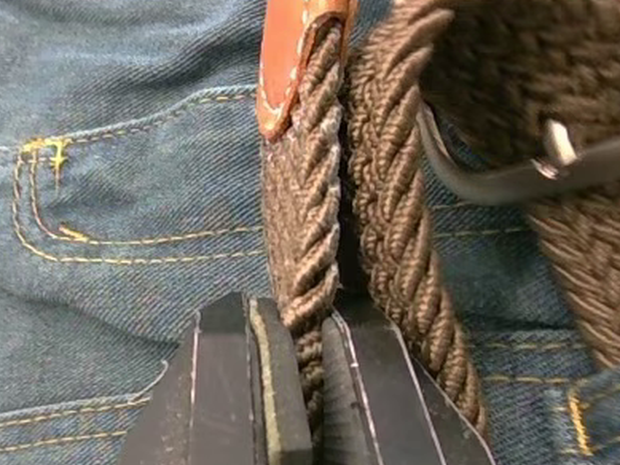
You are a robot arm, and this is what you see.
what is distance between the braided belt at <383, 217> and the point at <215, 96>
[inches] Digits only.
3.1
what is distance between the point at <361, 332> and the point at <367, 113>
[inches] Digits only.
1.2
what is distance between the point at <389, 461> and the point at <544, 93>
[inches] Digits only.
2.4
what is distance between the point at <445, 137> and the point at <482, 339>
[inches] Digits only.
1.3
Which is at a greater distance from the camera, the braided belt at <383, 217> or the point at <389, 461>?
braided belt at <383, 217>
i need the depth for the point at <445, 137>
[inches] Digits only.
4.2
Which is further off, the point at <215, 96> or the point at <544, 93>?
point at <215, 96>
